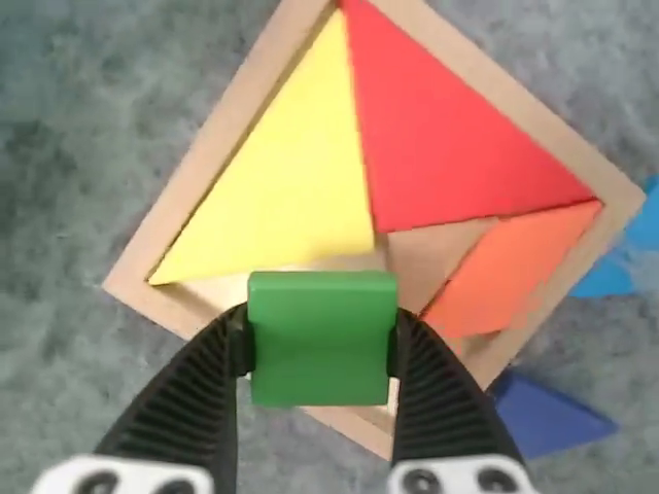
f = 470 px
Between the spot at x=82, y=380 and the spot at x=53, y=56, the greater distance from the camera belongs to the spot at x=82, y=380.
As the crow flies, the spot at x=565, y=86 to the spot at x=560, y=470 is 139 mm.
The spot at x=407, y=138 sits 138 mm from the camera.
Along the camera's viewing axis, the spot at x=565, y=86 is 146 mm out.
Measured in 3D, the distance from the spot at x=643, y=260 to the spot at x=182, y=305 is 151 mm.
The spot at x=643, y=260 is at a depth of 156 mm.
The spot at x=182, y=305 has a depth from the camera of 145 mm.
